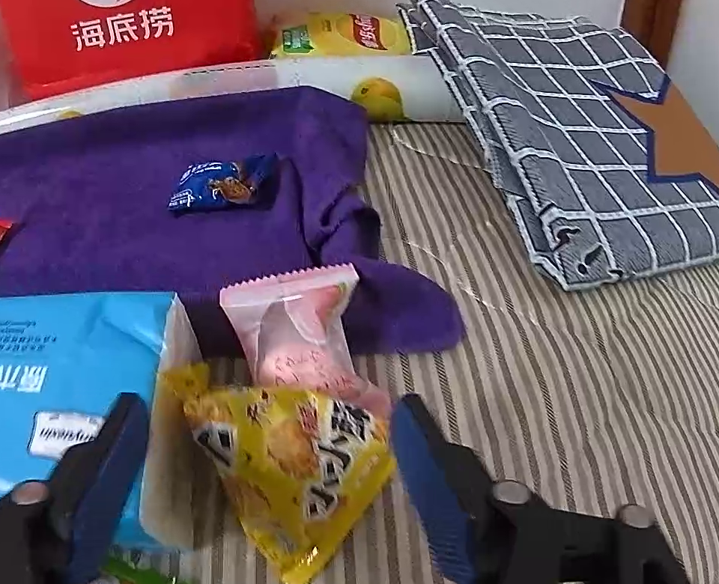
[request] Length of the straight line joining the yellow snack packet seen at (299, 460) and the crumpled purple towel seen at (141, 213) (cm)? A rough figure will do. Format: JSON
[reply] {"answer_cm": 20}
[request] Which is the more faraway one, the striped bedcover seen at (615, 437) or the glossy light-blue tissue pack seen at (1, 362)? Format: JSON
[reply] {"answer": "striped bedcover"}
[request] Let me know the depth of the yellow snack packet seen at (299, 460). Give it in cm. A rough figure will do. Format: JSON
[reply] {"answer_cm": 13}
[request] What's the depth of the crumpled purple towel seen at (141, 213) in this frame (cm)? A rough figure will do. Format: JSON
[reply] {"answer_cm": 26}
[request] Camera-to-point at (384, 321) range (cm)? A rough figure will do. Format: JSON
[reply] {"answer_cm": 21}
